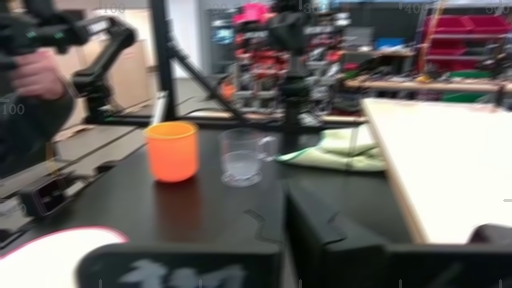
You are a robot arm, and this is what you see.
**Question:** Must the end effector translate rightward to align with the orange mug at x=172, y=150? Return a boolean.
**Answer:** false

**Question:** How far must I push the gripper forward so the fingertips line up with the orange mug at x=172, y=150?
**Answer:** about 30.3cm

